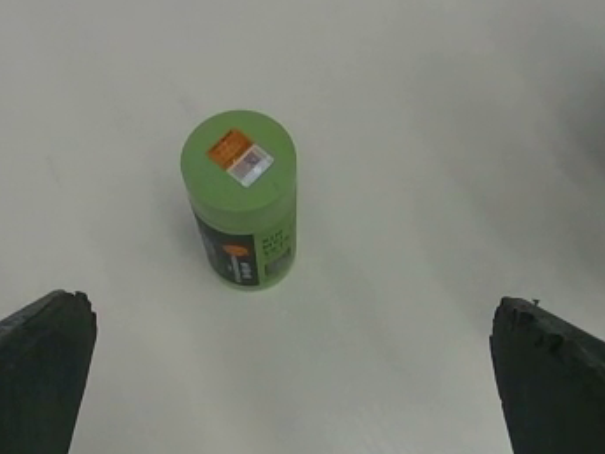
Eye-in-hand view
How much distance lies between the spot at pixel (565,46) and the spot at pixel (586,137), point to point in centimetres? Tell me briefly.
Just about 6.9cm.

How far away does the spot at pixel (586,137) sit from the point where this was shot in centimetres? Answer in a sentence.
The spot at pixel (586,137) sits about 41.9cm away.

Which lies at the greater depth: the spot at pixel (113,390) or the spot at pixel (593,88)? Answer in a sentence.
The spot at pixel (593,88) is more distant.

Which is the more faraway one, the spot at pixel (298,107) or the spot at pixel (546,361)? Tell me briefly.
the spot at pixel (298,107)

Please report the distance between the lens and the spot at pixel (565,46). Give it in centimetres. Answer in a sentence.
I'd say 44.6cm.

depth from camera for the spot at pixel (381,258)
Give it in centimetres. Tell me briefly.
About 38.7cm.

